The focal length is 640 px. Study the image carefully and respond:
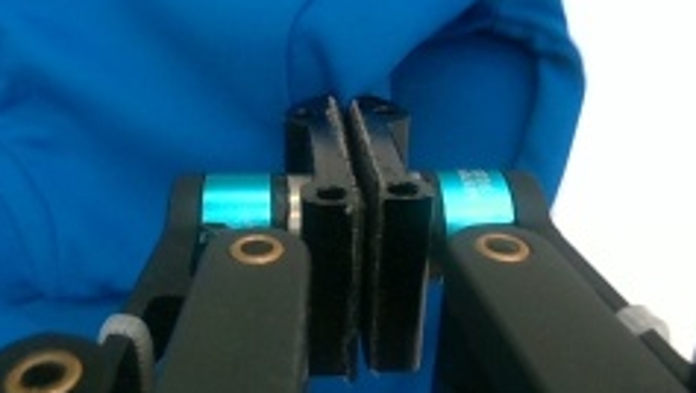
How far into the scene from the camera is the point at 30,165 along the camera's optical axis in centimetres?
16.6

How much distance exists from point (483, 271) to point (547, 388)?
0.017m

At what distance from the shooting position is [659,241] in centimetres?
15.3

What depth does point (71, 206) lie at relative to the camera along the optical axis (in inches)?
6.32

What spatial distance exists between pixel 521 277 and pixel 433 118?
0.346 feet

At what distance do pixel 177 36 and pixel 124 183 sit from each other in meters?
0.042

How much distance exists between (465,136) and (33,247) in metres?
0.115

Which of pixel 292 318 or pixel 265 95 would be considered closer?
pixel 292 318

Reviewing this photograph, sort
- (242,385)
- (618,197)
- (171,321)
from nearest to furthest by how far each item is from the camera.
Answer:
1. (242,385)
2. (171,321)
3. (618,197)

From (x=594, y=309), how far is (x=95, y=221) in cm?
12.8

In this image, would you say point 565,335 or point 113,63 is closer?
point 565,335

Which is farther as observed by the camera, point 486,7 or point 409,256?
point 486,7

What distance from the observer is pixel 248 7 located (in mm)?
162

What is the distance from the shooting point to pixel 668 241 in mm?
153

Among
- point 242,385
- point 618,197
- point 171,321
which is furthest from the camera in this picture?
point 618,197

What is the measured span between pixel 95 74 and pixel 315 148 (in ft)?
0.324

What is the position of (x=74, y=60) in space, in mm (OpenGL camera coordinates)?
(-77, 38, -171)

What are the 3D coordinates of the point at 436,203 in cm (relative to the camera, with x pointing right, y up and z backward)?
(1.2, -0.1, -9.1)

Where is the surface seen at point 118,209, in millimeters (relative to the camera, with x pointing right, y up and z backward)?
(-59, -3, -160)

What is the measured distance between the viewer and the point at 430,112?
17.2cm

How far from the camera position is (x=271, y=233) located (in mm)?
76

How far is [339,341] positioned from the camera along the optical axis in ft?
0.304

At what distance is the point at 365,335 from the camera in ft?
0.320
